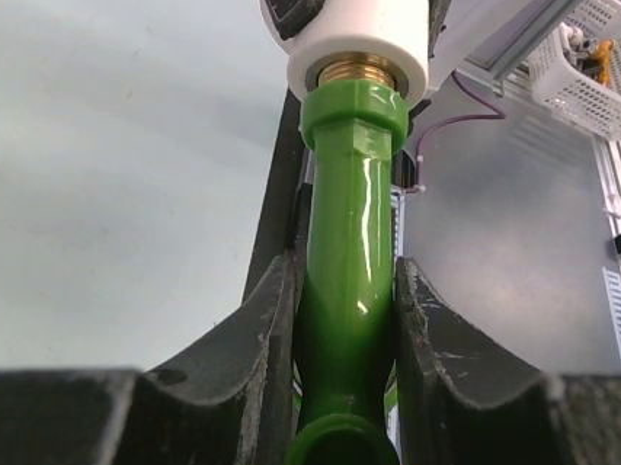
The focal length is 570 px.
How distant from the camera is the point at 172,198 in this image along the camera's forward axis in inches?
22.46

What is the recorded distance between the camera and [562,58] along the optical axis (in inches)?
32.38

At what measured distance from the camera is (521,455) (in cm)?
4.5

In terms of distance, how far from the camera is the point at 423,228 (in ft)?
2.247

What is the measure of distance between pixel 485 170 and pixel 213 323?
0.458 m

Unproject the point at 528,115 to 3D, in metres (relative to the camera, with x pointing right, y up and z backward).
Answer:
(0.362, 0.194, -0.907)

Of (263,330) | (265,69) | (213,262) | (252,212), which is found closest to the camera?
(263,330)

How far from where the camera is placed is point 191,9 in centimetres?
70.5

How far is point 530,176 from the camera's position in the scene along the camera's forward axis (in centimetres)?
82.8

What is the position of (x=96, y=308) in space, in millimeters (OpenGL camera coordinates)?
(-177, -63, -492)

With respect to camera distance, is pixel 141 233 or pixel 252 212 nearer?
pixel 141 233

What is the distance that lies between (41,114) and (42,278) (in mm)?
170

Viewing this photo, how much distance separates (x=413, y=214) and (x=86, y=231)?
36.6 cm

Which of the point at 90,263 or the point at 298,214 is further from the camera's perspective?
the point at 298,214

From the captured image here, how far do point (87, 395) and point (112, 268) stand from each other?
50.5cm

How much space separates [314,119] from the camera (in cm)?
13.5

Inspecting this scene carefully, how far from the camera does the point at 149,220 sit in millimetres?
549

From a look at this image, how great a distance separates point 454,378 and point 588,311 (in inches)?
29.54

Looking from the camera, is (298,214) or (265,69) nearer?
(298,214)

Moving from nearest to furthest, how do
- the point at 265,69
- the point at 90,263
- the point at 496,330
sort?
the point at 90,263
the point at 496,330
the point at 265,69

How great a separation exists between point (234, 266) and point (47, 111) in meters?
0.234

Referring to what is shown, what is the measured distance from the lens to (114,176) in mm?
556

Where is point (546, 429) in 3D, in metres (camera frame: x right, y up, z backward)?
(0.017, -0.014, -0.041)
